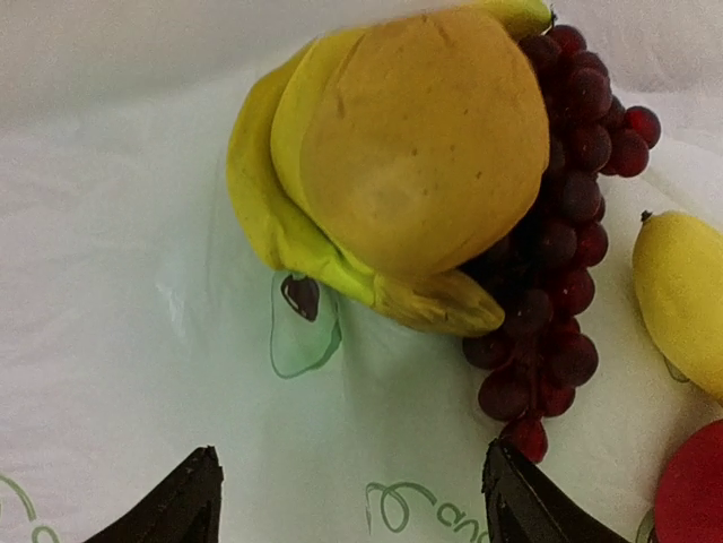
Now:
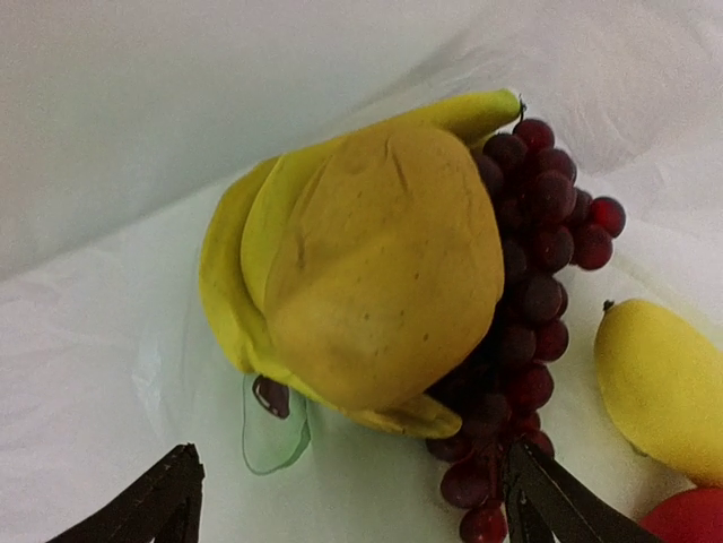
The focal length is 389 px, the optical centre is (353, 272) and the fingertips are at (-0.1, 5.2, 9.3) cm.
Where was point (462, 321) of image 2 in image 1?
[514, 167]
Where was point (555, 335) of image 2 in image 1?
[594, 237]
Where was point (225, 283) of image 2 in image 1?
[254, 168]
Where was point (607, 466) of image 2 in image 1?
[645, 388]
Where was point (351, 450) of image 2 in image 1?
[384, 357]
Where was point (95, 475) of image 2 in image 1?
[118, 388]
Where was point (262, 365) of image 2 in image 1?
[293, 255]
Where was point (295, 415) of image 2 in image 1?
[325, 316]
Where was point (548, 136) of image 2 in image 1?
[580, 40]
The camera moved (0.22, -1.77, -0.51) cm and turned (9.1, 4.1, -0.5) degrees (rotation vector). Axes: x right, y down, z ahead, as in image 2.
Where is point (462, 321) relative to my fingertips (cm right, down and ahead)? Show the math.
Same point in image 1: (514, 167)
Lens distortion: too large to triangulate
Depth: about 8.6 cm
Right of the camera = (x - centre x) * depth / focal length = (462 - 353) * 8.6 / 389 = 2.4 cm
Down from the camera = (y - centre y) * depth / focal length = (321 - 272) * 8.6 / 389 = 1.1 cm
Offset = (right, down, depth) - fingertips = (2.4, 1.1, 8.6) - (-0.1, 5.2, 9.3) = (2.5, -4.1, -0.7) cm
Between the fingers? no
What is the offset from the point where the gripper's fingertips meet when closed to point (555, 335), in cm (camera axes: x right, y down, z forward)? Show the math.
Same point in image 1: (594, 237)
Lens distortion: too large to triangulate
Depth: about 14.2 cm
Right of the camera: about 8.2 cm
Down from the camera: about 2.6 cm
Offset = (right, down, depth) - fingertips = (8.2, 2.6, 14.2) - (-0.1, 5.2, 9.3) = (8.3, -2.6, 4.9) cm
Between the fingers? no
